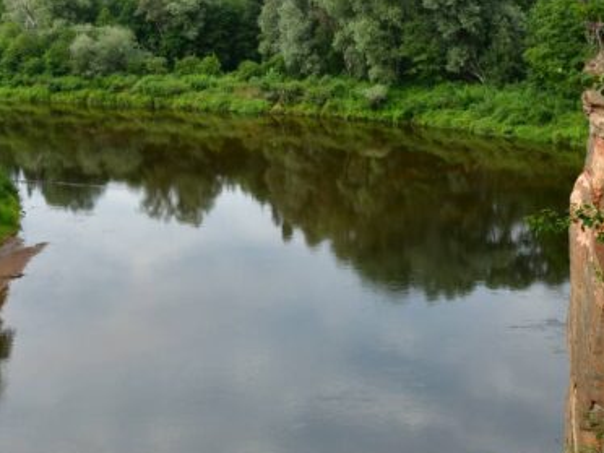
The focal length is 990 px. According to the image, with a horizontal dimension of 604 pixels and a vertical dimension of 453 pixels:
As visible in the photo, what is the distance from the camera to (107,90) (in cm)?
6399

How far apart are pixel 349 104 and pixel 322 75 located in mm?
4736

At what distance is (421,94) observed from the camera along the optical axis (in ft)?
168

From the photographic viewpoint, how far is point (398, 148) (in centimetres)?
4433

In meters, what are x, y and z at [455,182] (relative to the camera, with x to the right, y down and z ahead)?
(5.77, -1.65, 37.03)

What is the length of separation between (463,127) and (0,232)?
23730 mm

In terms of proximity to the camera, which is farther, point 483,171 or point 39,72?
point 39,72

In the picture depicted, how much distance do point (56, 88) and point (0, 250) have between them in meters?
37.0

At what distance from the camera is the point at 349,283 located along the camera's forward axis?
84.7 ft

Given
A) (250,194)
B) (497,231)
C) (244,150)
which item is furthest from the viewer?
(244,150)

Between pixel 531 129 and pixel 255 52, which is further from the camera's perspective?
pixel 255 52

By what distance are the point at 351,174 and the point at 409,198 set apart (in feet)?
17.5

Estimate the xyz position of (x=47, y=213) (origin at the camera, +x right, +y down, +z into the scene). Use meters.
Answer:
(-8.61, -0.46, 35.60)

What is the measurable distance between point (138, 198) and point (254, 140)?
40.6 ft

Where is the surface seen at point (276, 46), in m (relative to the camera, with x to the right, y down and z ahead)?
(-1.52, -11.23, 62.38)

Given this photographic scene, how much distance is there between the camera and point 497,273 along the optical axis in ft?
85.6

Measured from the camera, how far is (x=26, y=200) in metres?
37.7

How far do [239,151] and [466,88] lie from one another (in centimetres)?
1236

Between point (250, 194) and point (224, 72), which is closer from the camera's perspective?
point (250, 194)

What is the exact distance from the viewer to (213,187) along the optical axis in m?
39.0

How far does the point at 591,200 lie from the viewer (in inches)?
496

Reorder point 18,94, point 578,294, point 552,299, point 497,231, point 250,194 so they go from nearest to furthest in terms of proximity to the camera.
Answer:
point 578,294 → point 552,299 → point 497,231 → point 250,194 → point 18,94

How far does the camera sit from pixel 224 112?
2310 inches
